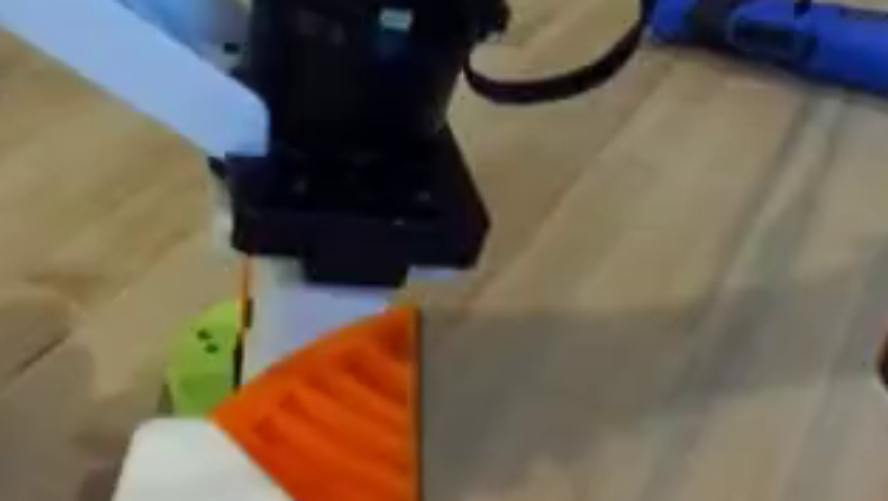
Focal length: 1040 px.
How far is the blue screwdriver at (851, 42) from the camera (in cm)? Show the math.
Physical size ≈ 4.1 cm
Edge pixels: (843, 83), (858, 11)
Apparent size = √((858 - 843)² + (83 - 11)²) = 74 px
Distance from the camera = focal length × physical size / apparent size = 1040 × 4.1 / 74 = 57.6 cm
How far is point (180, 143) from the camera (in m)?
0.555
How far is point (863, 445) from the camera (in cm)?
39.5
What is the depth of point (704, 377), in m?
0.423
